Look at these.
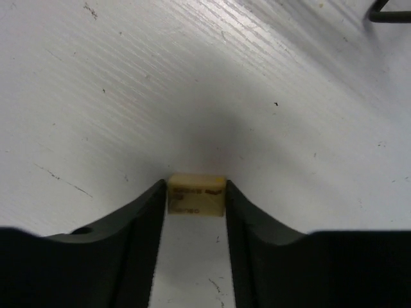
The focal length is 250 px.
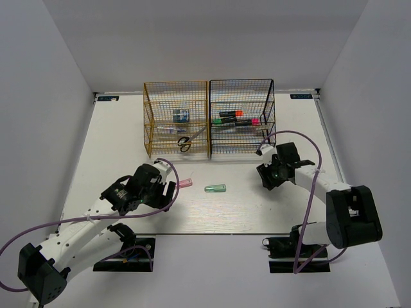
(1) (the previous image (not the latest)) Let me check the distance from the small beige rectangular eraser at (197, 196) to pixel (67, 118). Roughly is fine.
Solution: 82 millimetres.
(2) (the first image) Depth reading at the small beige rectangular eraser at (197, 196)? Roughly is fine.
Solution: 137 millimetres.
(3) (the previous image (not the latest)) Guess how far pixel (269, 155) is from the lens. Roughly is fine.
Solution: 142 millimetres.
